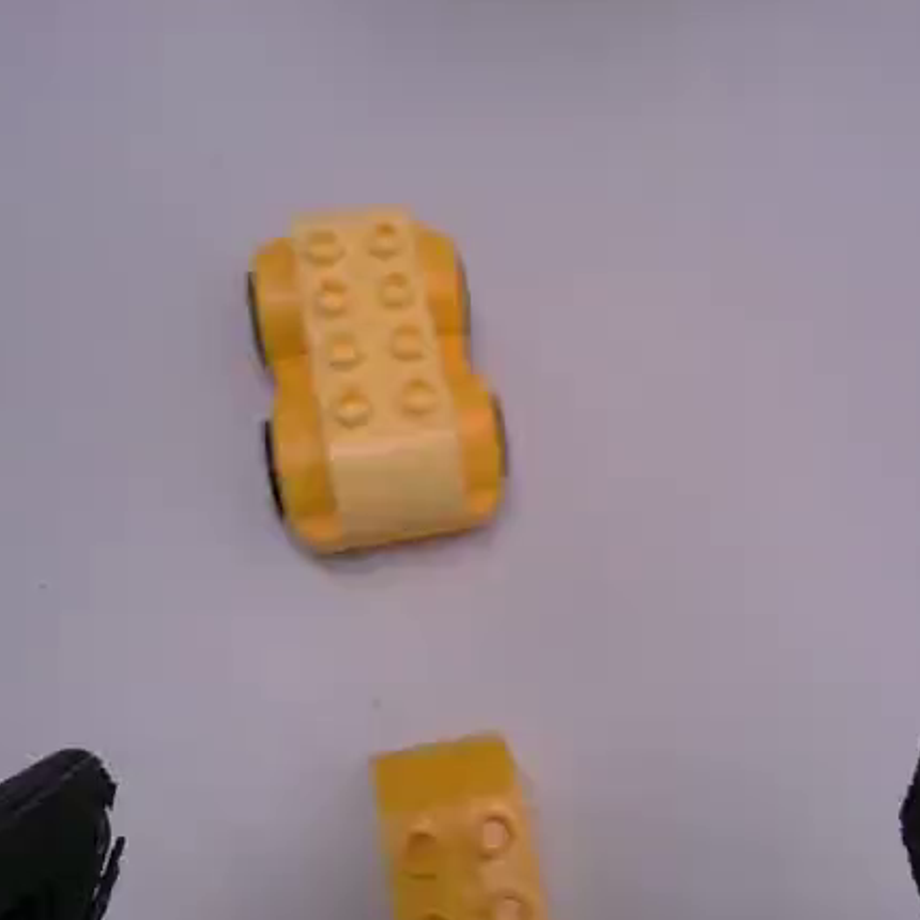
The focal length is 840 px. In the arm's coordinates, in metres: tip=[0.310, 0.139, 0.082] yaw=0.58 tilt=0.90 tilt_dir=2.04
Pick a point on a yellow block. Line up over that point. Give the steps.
Yellow block: pixel (465, 874)
Spot straight below the gripper: (455, 837)
Gap right in the picture: about 0.002 m
Gap up in the picture: about -0.007 m
Picture right, in the arm's axes = (cos(yaw), sin(yaw)) = (cos(0.58), sin(0.58)) = (0.836, 0.548)
Picture up, in the arm's axes = (-sin(yaw), cos(yaw)) = (-0.548, 0.836)
Move = gap right * picture right + gap up * picture up = 0.002 * (0.836, 0.548) + (-0.007) * (-0.548, 0.836) = (0.006, -0.005) m
New position = tip + move = (0.310, 0.139) + (0.006, -0.005) = (0.316, 0.134) m
Distance to move = sqrt(0.006^2 + (-0.005)^2) = 0.008 m
Lined up before moving (within 0.02 m)? 0.008 < 0.02, so yes
